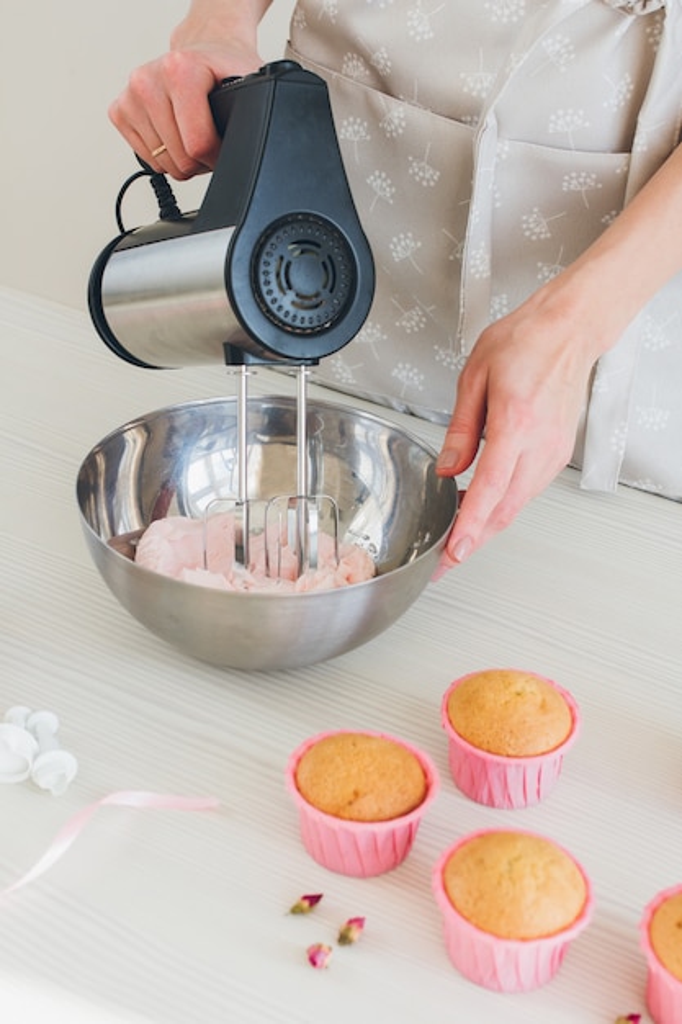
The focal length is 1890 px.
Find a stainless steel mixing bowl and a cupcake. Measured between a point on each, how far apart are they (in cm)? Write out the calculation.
Stainless steel mixing bowl: at (208, 473), depth ≈ 113.3 cm
Cupcake: at (511, 907), depth ≈ 82.8 cm
Gap in the image plane ≈ 24.9 cm
Depth gap = 113.3 − 82.8 = 30.5 cm
Total distance = √(gap in the image plane² + depth gap²) = √(24.9² + 30.5²) = 39.4 cm
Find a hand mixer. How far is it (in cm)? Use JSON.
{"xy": [251, 267], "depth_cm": 91.9}
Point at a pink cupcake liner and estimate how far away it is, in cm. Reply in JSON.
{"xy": [498, 951], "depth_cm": 82.2}
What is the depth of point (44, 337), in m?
1.38
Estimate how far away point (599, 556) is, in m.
1.14
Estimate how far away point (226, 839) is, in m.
0.91
